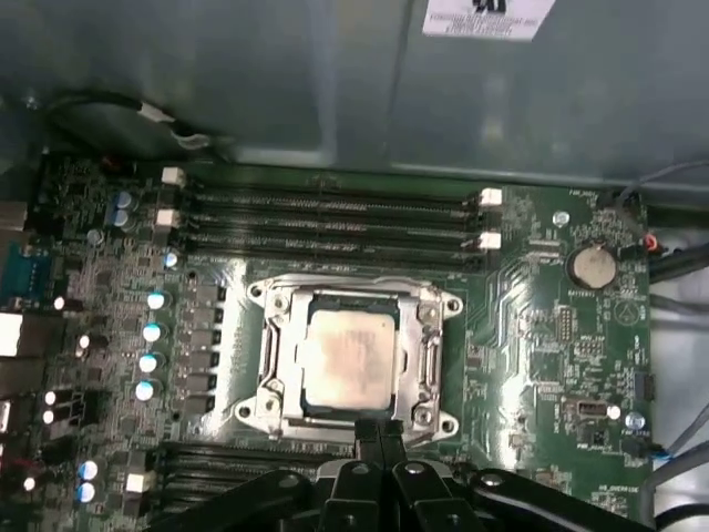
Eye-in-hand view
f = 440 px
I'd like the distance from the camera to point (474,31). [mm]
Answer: 116
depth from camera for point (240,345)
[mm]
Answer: 206
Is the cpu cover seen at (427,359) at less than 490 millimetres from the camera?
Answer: yes
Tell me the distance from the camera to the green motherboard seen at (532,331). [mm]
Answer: 208
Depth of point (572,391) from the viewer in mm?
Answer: 205
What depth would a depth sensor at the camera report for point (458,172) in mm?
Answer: 213
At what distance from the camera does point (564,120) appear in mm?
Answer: 158
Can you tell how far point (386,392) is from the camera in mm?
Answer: 197
